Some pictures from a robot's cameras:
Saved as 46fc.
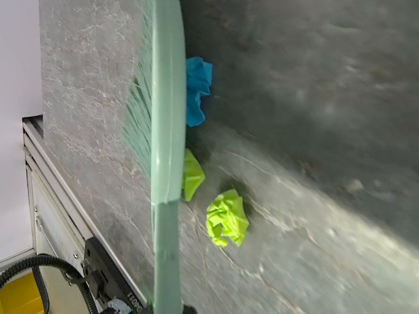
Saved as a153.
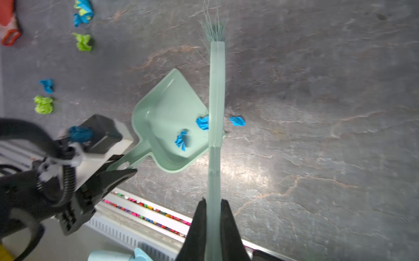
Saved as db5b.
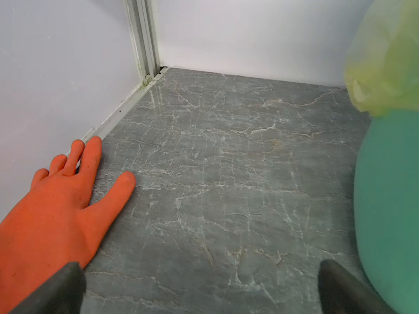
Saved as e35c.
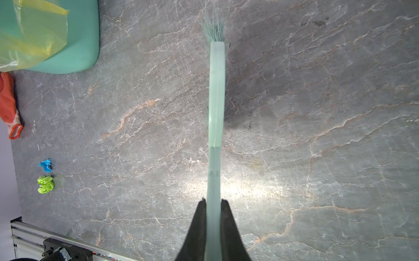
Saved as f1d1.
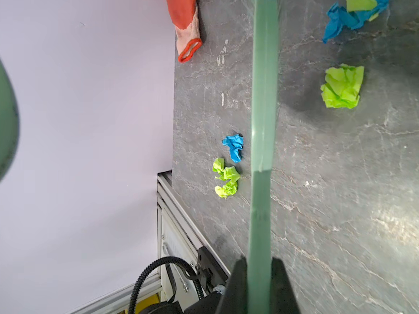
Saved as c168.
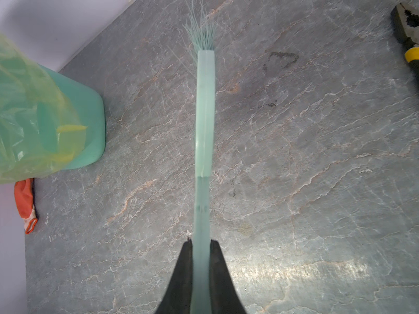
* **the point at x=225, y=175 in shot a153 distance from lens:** 0.264 metres
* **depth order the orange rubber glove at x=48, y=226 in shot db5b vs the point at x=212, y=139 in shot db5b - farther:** the point at x=212, y=139 in shot db5b
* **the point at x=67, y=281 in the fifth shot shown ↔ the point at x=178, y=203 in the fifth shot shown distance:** 0.301 metres
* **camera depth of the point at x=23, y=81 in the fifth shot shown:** 0.438 metres
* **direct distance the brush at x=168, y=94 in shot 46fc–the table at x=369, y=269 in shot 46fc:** 0.101 metres
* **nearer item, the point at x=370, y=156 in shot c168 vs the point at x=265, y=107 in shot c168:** the point at x=370, y=156 in shot c168
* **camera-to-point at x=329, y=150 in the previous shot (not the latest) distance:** 0.191 metres
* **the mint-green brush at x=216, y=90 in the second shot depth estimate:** 0.091 metres
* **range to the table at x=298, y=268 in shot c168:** 0.250 metres
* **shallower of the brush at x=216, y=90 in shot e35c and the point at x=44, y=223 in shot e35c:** the brush at x=216, y=90 in shot e35c
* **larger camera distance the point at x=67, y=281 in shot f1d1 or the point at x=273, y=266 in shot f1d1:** the point at x=67, y=281 in shot f1d1
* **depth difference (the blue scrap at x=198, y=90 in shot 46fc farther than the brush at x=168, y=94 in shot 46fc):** 0.057 metres
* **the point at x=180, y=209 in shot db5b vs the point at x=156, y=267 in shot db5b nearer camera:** the point at x=156, y=267 in shot db5b
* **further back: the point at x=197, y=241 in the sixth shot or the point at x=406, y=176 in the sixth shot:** the point at x=406, y=176 in the sixth shot
